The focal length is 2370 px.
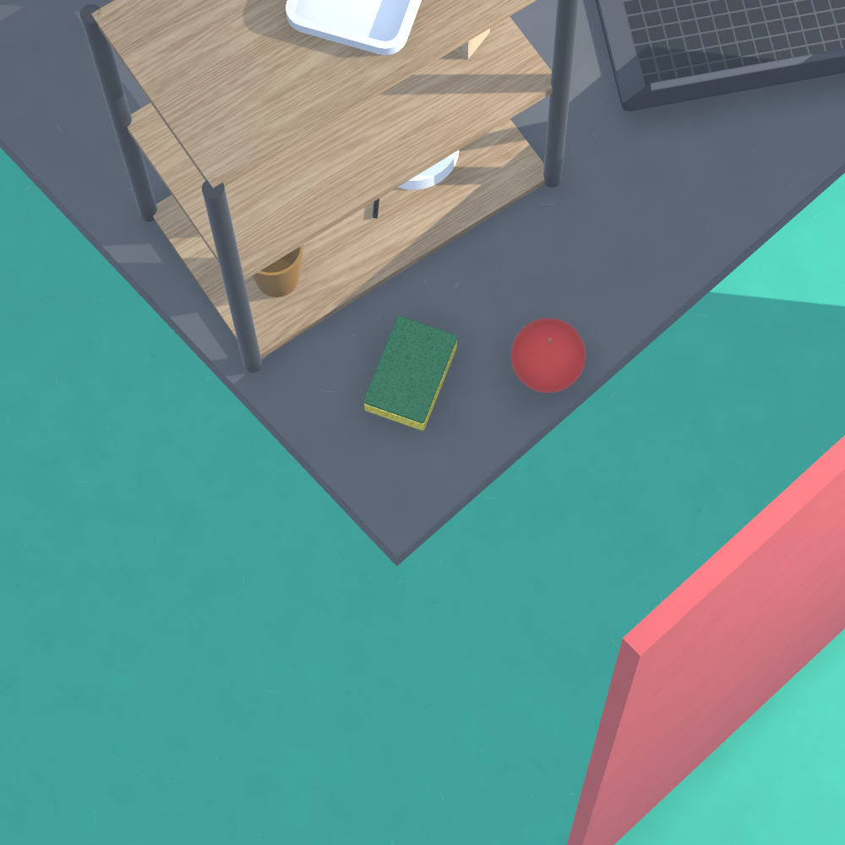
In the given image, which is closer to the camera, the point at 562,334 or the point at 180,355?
the point at 562,334

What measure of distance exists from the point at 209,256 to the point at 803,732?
1054 millimetres

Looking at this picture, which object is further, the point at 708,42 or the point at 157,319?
the point at 157,319

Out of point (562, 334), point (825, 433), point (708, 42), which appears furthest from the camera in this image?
point (825, 433)

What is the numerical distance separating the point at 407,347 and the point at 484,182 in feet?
0.719

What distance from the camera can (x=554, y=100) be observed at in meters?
2.413

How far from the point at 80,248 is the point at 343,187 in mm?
1030

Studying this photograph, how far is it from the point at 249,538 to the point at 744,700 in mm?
724

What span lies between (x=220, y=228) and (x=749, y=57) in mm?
753

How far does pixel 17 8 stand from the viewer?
2.690 meters

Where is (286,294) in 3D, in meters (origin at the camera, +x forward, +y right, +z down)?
(2.553, -0.146, -0.138)

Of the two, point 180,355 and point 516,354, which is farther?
point 180,355

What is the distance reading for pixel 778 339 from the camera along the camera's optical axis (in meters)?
3.251

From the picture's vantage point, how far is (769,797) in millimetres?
3040

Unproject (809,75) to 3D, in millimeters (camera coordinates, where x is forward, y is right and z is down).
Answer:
(2612, 428, -383)

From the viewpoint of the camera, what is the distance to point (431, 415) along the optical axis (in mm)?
2519

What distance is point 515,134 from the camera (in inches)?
102.98

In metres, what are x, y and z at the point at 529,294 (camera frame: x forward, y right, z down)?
(2.564, 0.116, -0.139)

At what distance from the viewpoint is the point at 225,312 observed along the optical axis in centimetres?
254.9

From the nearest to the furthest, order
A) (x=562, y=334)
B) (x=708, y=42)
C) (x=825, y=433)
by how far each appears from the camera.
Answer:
(x=562, y=334)
(x=708, y=42)
(x=825, y=433)

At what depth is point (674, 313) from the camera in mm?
2555

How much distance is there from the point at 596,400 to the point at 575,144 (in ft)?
2.185

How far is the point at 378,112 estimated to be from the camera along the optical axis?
2.388 m
